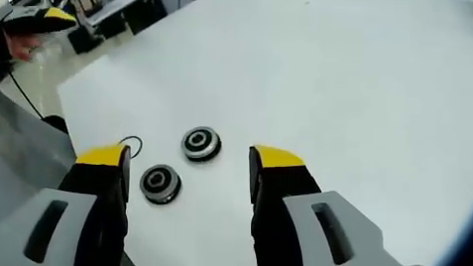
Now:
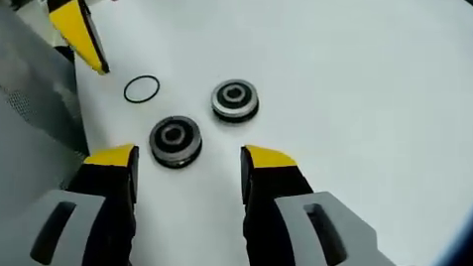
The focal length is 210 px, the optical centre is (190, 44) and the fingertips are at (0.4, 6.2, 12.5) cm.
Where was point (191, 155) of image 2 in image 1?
[173, 191]
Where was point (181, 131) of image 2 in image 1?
[162, 175]
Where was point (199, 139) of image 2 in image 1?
[177, 178]
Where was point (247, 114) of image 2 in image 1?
[212, 152]
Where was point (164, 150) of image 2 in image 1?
[151, 191]
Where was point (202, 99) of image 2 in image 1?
[175, 147]
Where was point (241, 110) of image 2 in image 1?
[206, 150]
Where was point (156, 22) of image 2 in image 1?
[130, 85]
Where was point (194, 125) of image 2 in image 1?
[171, 169]
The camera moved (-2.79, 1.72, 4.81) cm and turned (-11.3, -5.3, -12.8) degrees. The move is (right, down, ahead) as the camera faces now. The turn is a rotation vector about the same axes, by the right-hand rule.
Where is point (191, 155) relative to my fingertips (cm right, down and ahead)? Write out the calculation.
Same point in image 1: (173, 191)
Lens distortion: too large to triangulate
Depth ~ 14.0 cm
Right of the camera ~ 0.1 cm
Down from the camera ~ 8.2 cm
Offset = (right, down, depth) - fingertips = (0.1, 8.2, 14.0) - (0.4, 6.2, 12.5) = (-0.3, 2.0, 1.5) cm
Is that point where the fingertips would close? no
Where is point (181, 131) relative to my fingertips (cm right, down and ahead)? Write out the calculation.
Same point in image 1: (162, 175)
Lens distortion: too large to triangulate
Depth ~ 15.3 cm
Right of the camera ~ -0.6 cm
Down from the camera ~ 6.8 cm
Offset = (right, down, depth) - fingertips = (-0.6, 6.8, 15.3) - (0.4, 6.2, 12.5) = (-1.0, 0.6, 2.8) cm
Is that point where the fingertips would close? no
